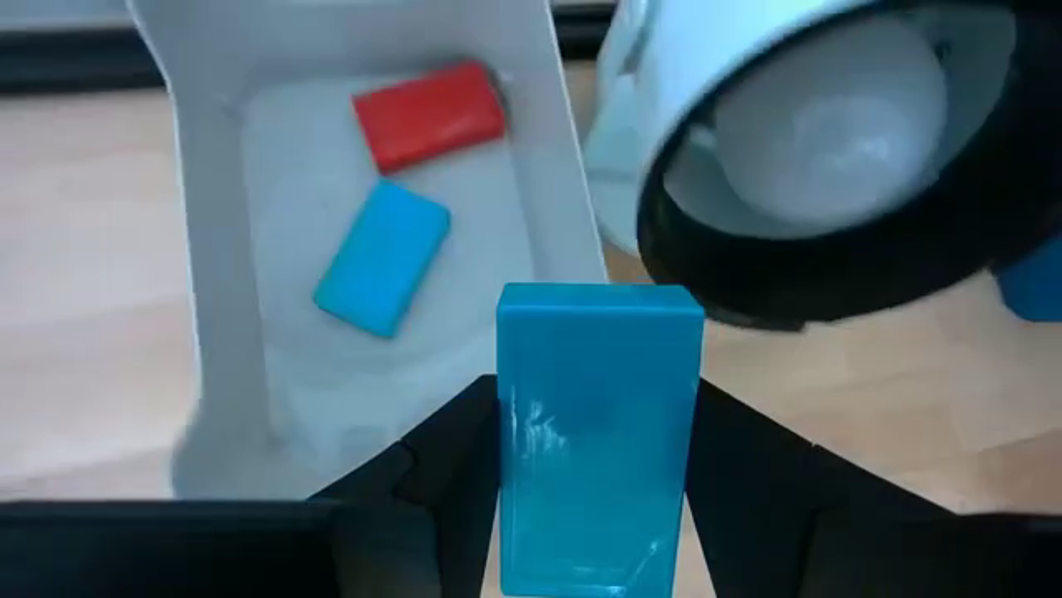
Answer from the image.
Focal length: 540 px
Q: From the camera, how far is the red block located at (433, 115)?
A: 0.244 metres.
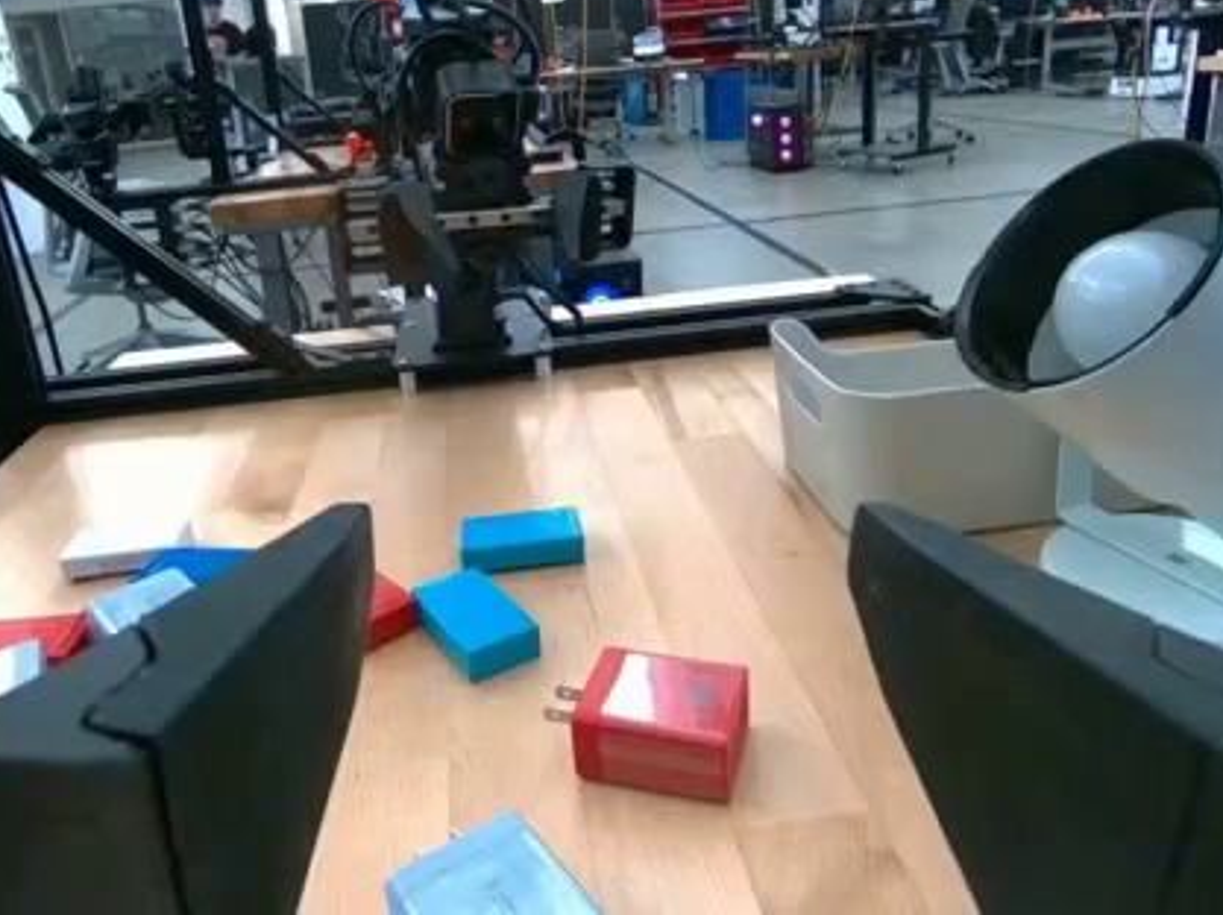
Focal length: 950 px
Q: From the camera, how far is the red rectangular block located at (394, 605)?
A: 0.432 metres.
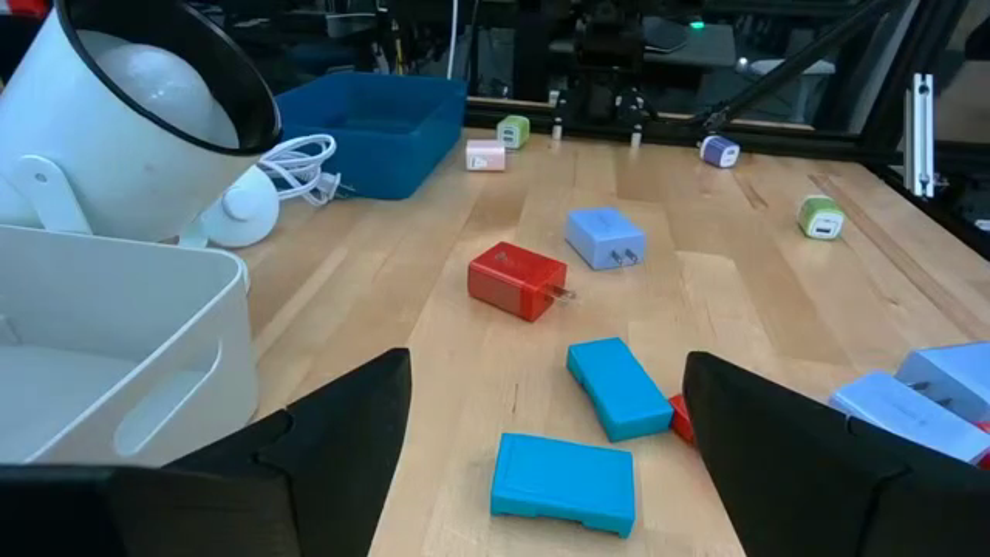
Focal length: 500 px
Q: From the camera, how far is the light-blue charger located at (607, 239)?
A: 0.393 metres.
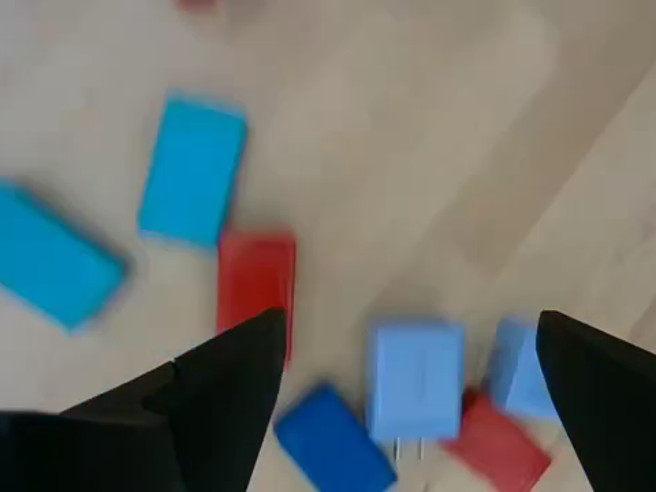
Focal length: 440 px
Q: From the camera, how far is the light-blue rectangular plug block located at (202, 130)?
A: 0.195 metres.
